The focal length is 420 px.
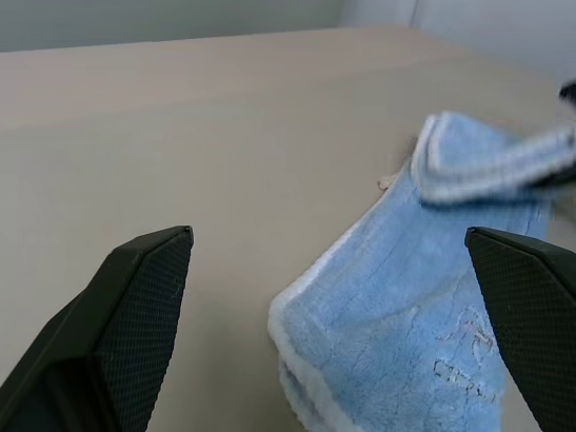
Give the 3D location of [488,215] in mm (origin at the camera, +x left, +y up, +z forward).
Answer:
(-141, 0, 292)

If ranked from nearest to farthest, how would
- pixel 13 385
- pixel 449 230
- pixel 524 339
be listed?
pixel 13 385 → pixel 524 339 → pixel 449 230

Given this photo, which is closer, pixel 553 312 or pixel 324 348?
pixel 553 312

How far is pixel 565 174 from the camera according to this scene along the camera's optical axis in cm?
27.4

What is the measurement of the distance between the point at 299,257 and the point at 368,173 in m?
0.118

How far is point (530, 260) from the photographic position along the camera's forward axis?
7.8cm

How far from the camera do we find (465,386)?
0.176 meters

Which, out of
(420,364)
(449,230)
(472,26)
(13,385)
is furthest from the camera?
(472,26)

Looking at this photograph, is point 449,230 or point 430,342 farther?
point 449,230

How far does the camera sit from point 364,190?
0.312 metres

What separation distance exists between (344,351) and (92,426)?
5.43 inches

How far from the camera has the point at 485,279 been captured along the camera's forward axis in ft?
0.316

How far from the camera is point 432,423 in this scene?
0.163 meters

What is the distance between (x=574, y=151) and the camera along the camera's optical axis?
0.881 ft

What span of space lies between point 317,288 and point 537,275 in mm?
146

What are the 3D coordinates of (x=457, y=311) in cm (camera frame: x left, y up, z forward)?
(-8.5, -4.8, 20.9)

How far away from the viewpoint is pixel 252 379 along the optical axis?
7.06 inches

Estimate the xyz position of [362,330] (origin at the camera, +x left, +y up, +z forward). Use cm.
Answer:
(-3.5, -5.4, 19.6)

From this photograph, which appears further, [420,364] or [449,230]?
[449,230]

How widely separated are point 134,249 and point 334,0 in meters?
0.973

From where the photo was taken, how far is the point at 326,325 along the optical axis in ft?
0.647

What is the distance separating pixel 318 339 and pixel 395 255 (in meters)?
0.081

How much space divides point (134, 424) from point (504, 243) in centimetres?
7.9
